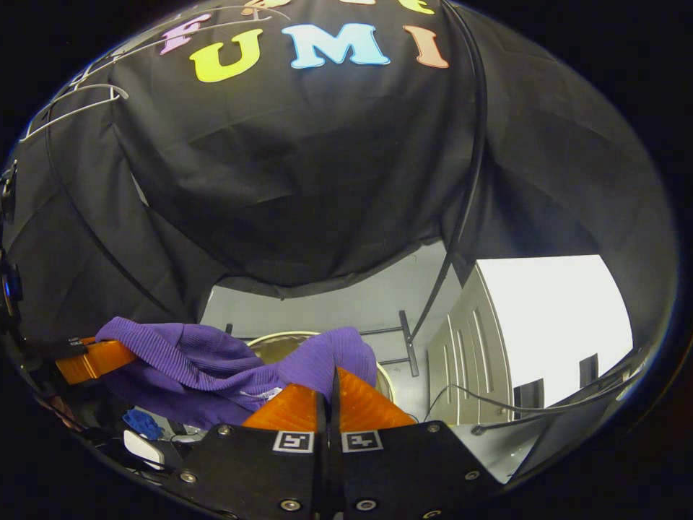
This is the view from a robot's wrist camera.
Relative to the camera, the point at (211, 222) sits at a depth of 85.6 centimetres.
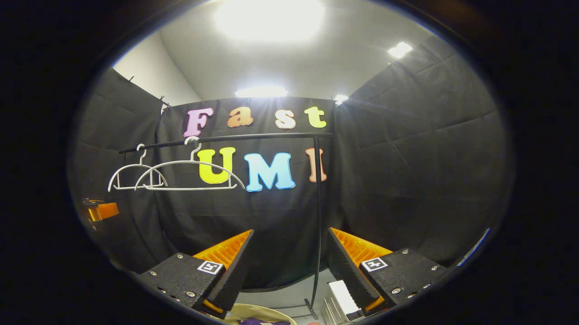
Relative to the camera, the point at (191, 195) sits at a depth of 87.6 centimetres.
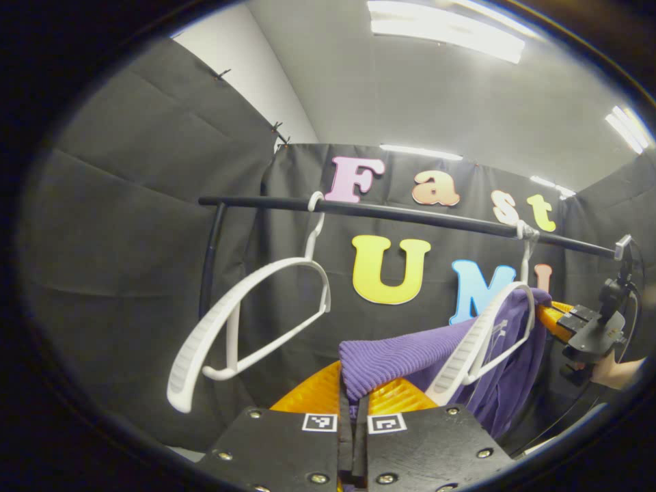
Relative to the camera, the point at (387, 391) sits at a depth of 8.5 centimetres.
